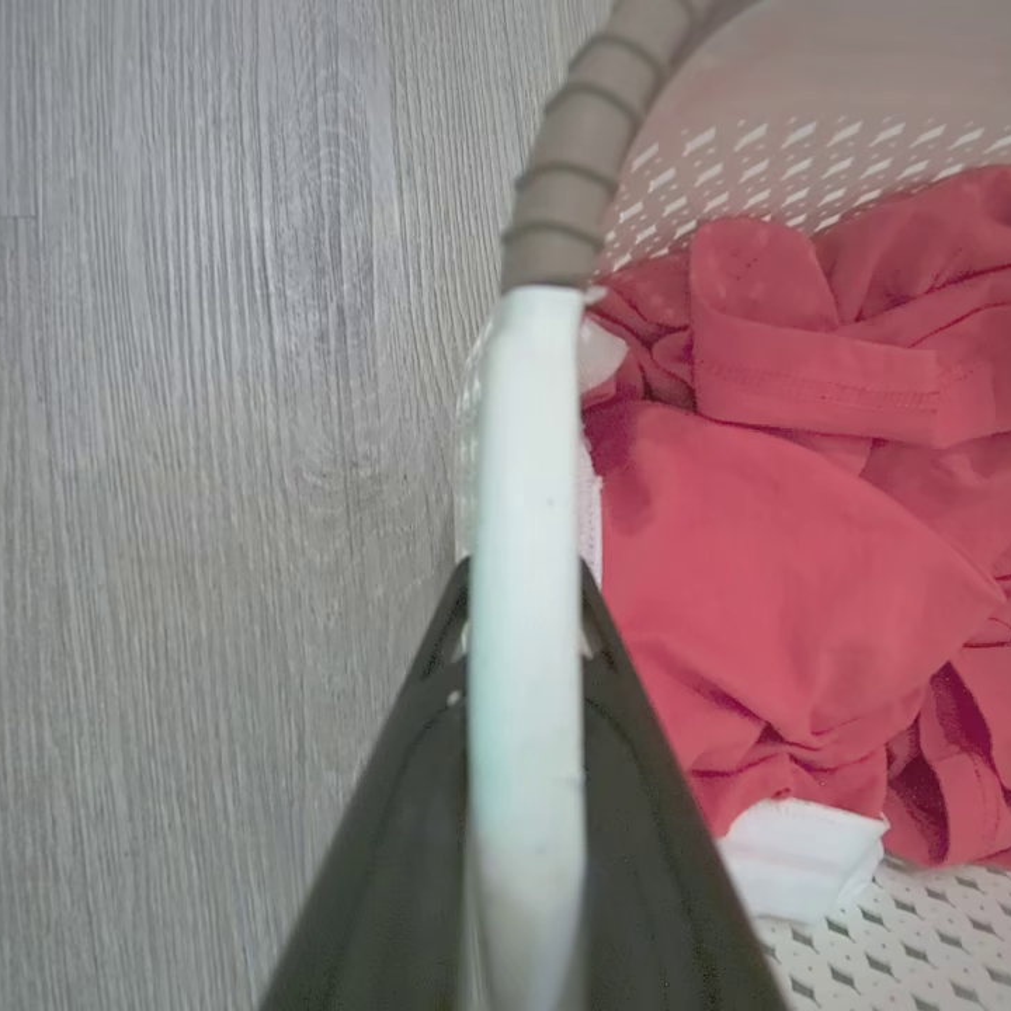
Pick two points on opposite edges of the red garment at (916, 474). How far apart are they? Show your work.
True span ≈ 17.7 cm
Edges: (869, 814), (959, 176)
Span in the image = √((959 − 869)² + (814 − 176)²) = 644 px
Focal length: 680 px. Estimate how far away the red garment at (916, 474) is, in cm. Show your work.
Distance from the camera = focal length × true span ÷ span in the image = 680 × 17.7 ÷ 644 = 18.7 cm
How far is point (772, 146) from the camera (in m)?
0.15
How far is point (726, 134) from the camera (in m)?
0.14
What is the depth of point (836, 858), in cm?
18.7
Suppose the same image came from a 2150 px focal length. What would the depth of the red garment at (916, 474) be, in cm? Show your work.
Distance from the camera = focal length × true span ÷ span in the image = 2150 × 17.7 ÷ 644 = 59.1 cm
